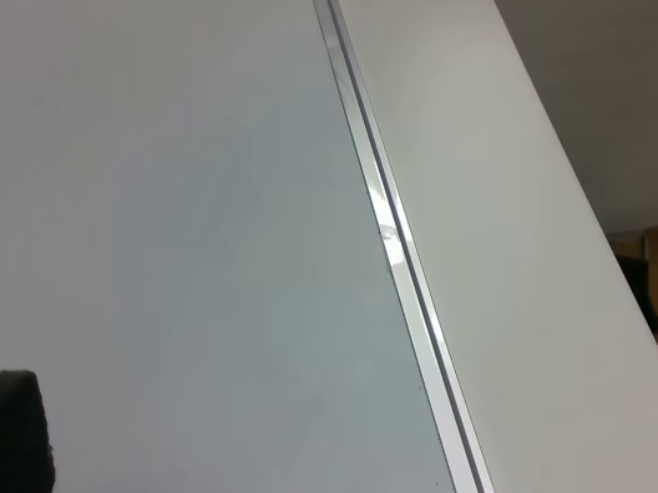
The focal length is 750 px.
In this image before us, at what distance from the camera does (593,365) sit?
0.392m

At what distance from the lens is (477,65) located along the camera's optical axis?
1.770ft

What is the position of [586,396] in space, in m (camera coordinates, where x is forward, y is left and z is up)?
(0.381, -0.131, -0.076)

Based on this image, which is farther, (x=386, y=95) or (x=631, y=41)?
(x=631, y=41)

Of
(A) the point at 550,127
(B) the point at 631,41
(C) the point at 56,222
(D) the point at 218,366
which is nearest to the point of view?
(D) the point at 218,366

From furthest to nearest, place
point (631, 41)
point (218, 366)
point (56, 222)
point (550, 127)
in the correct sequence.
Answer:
point (631, 41) > point (550, 127) > point (56, 222) > point (218, 366)

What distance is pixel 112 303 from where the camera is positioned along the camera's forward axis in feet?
1.337

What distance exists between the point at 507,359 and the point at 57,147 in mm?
301

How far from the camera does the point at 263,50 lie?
54.3 cm

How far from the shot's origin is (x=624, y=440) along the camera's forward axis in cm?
36.7

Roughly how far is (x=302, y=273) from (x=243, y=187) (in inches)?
2.92

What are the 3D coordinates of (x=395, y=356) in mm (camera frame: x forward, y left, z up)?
(393, -35, -58)

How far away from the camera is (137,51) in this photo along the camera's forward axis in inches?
21.11

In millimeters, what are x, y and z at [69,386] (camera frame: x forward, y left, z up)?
(377, 129, -70)

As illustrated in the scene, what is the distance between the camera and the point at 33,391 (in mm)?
116

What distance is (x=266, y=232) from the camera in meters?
0.441

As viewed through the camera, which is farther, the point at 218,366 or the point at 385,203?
the point at 385,203

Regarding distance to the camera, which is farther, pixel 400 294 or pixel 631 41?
pixel 631 41

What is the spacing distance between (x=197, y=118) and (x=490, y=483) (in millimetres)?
292

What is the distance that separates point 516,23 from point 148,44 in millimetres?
445

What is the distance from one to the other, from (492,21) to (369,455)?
14.11 inches

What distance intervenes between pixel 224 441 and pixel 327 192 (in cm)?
16.8

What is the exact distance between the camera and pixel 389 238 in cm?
44.1
